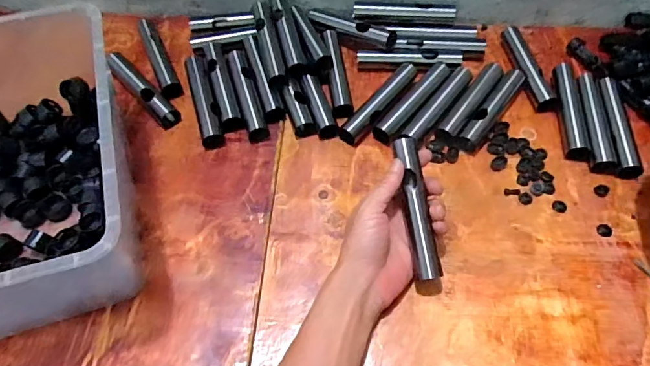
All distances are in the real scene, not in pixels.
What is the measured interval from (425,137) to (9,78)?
53.1cm

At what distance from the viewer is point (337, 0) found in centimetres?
62.8

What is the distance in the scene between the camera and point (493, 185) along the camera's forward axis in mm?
508

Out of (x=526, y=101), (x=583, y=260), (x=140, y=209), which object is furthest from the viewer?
(x=526, y=101)

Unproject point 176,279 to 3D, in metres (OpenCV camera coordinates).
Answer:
(-0.150, 0.098, 0.460)

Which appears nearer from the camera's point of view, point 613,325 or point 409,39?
point 613,325

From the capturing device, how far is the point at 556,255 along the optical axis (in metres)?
0.459

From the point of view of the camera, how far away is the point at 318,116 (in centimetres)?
54.2

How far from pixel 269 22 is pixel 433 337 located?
17.03 inches

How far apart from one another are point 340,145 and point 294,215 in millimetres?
106

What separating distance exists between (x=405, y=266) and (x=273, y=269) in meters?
0.135

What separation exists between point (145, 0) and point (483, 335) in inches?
24.95

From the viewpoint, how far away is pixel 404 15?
601 mm

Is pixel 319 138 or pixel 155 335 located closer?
pixel 155 335

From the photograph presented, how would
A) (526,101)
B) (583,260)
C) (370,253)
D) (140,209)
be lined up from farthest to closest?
1. (526,101)
2. (140,209)
3. (583,260)
4. (370,253)

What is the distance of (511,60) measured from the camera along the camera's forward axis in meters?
0.606

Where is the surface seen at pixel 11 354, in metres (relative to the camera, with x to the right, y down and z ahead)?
(-0.285, 0.156, 0.419)

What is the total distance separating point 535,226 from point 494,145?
10.9cm

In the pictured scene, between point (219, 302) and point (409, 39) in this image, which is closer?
point (219, 302)

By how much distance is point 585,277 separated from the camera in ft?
1.466

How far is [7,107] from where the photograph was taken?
0.530m

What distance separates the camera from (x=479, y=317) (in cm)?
43.0

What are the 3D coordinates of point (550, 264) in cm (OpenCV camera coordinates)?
(23.1, 8.3, 45.4)
